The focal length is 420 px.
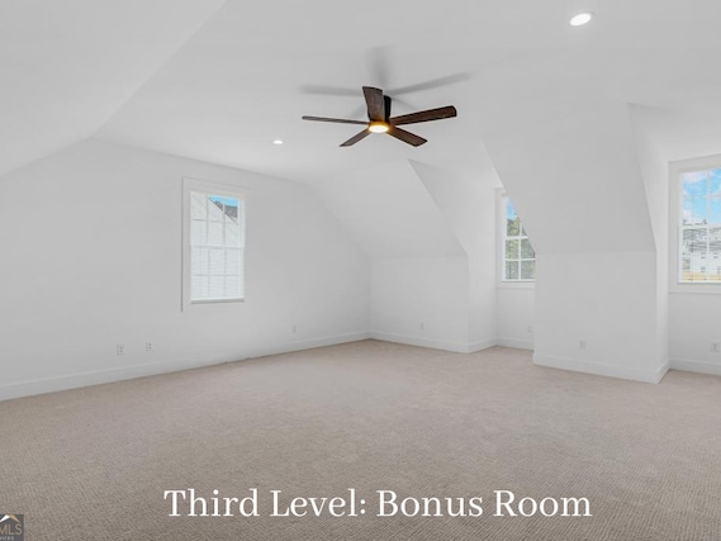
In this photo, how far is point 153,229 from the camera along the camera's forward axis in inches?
192

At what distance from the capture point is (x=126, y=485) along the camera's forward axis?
2.37 meters

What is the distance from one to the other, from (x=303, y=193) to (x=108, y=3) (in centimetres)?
507

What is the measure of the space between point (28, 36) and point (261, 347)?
16.0ft

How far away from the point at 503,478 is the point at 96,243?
443 cm

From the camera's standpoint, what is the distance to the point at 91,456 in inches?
108

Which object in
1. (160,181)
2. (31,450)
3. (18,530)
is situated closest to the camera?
(18,530)

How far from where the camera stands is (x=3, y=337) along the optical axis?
385 cm

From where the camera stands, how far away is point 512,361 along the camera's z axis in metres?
5.75

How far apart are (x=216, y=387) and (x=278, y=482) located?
2.22 m

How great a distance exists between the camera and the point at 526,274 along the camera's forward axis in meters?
6.81

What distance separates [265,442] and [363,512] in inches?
42.6

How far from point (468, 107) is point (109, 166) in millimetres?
3813

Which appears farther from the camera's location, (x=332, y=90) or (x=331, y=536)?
(x=332, y=90)

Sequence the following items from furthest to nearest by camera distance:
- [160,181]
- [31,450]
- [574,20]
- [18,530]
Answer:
[160,181], [31,450], [574,20], [18,530]

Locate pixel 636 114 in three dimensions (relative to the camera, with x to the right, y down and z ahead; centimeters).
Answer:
(245, -138, 379)

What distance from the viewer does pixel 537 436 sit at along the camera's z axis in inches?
125

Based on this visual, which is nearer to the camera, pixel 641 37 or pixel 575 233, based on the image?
pixel 641 37

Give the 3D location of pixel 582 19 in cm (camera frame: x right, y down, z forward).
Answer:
(123, -140, 237)

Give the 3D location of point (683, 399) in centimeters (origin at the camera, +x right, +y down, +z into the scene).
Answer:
(309, 124, 411)

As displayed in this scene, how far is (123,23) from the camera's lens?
181 centimetres

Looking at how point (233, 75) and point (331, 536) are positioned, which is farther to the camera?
point (233, 75)

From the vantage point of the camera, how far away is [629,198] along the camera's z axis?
4444 mm
